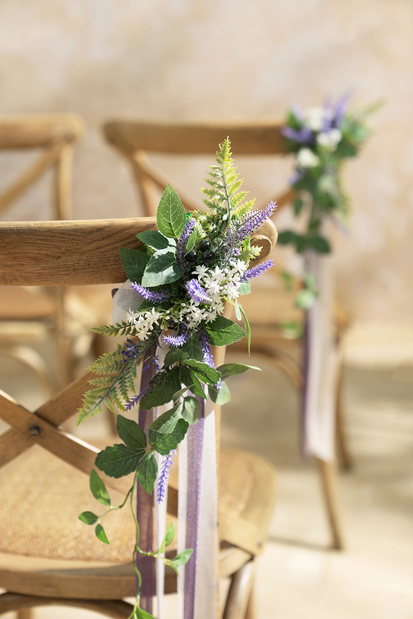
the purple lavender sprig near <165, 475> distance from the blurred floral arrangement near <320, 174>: 82 centimeters
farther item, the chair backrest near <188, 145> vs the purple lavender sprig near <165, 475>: The chair backrest
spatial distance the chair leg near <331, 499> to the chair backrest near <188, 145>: 77 centimeters
